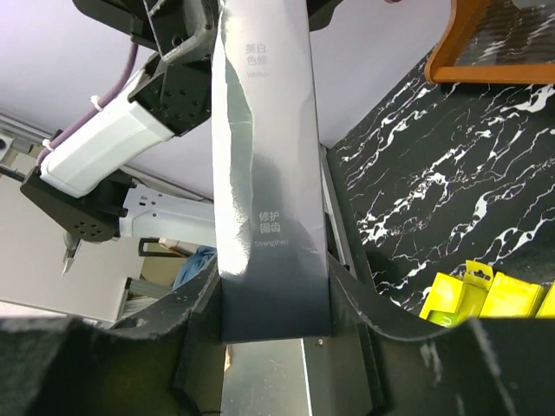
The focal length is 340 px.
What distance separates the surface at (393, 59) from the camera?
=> 64.7 centimeters
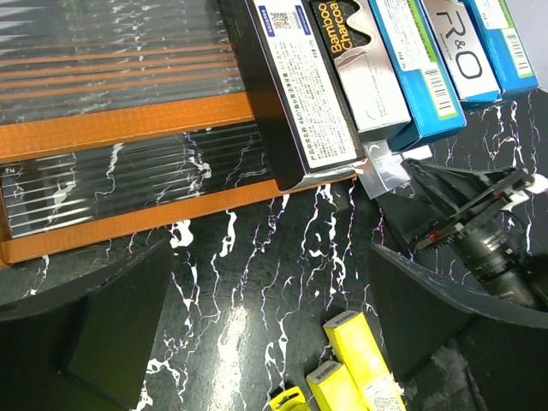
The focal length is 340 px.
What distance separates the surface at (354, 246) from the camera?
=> 42.9 centimeters
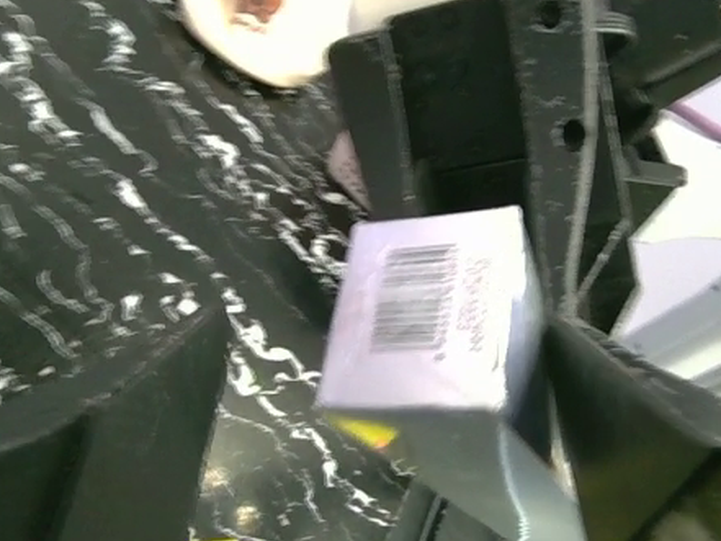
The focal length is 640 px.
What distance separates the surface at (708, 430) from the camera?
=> 7.8 centimeters
